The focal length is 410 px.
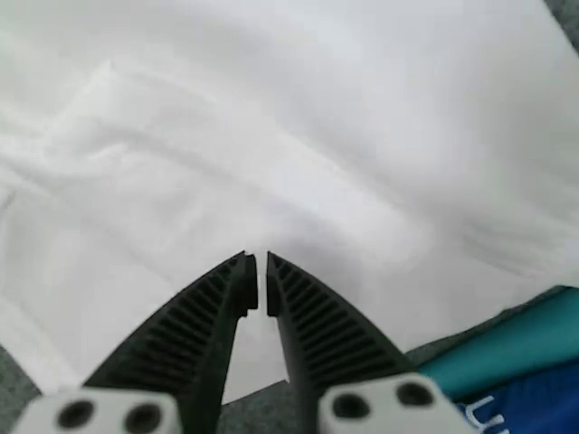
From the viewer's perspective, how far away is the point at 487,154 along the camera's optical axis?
14.2 cm

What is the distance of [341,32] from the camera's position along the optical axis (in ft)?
0.409

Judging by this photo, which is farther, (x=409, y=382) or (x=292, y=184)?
(x=292, y=184)

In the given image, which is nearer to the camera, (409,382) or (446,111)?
(409,382)

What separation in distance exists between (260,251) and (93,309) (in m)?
0.064

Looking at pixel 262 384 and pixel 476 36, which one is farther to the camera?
pixel 262 384

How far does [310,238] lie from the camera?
146 mm

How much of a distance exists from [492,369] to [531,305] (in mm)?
31

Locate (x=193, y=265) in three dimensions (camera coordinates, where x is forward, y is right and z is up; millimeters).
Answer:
(146, -32, -19)

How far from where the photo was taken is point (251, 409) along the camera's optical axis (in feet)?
0.575

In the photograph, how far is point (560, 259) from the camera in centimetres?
16.3

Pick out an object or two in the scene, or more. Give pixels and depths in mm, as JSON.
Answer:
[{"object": "blue shirt", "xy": [534, 407], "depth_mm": 154}]

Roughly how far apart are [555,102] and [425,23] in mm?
54

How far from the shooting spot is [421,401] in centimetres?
7.8

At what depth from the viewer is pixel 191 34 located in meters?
0.123

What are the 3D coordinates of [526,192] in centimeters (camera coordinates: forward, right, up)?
(15.0, 8.8, 0.7)

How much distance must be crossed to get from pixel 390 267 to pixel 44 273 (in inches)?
4.84

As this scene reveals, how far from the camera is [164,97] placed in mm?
130
